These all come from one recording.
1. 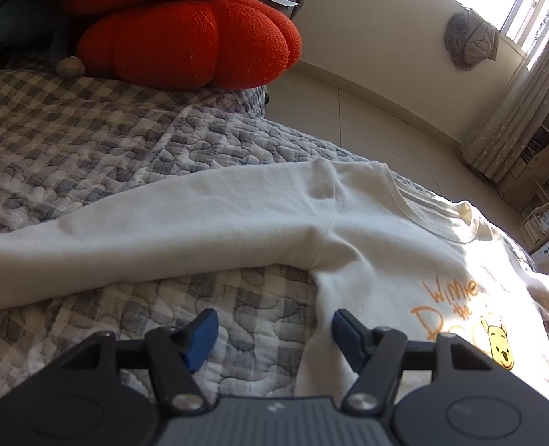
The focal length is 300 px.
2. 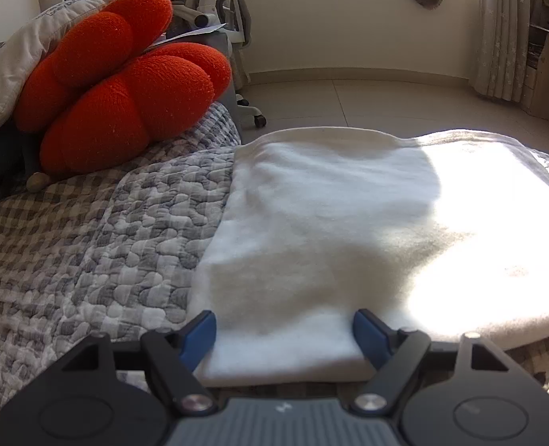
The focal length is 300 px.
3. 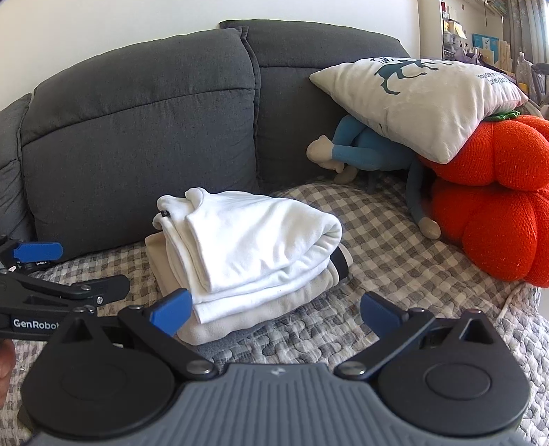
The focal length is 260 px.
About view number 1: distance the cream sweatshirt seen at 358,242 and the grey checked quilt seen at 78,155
about 26.5 cm
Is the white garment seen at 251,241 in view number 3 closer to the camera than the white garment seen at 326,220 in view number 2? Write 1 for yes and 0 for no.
0
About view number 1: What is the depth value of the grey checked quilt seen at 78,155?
about 23.3 cm
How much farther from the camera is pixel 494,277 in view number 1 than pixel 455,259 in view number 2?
11.4 cm
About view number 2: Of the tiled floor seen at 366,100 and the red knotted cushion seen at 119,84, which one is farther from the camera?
the tiled floor
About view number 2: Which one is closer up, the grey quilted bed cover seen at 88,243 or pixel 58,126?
the grey quilted bed cover seen at 88,243
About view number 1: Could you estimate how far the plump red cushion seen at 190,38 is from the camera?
about 29.4 cm
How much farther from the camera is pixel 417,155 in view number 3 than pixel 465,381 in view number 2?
44.5 cm
